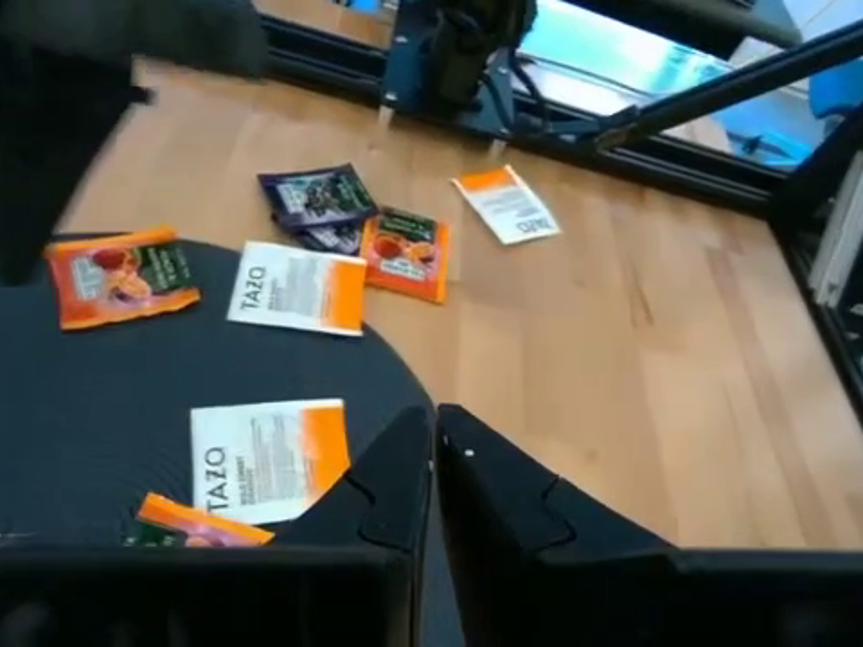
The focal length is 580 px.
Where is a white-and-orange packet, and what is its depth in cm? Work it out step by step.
Location: (266, 455)
Endpoints: (265, 403), (274, 522)
Size in the image = √((274 - 265)² + (522 - 403)²) = 119 px
Actual size ≈ 6.5 cm
Distance from the camera = focal length · actual size / size in the image = 580 · 6.5 / 119 = 31.7 cm
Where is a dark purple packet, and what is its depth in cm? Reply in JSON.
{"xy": [319, 198], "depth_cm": 42.9}
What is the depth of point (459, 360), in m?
0.386
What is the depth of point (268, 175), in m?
0.437
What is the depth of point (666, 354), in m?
0.438
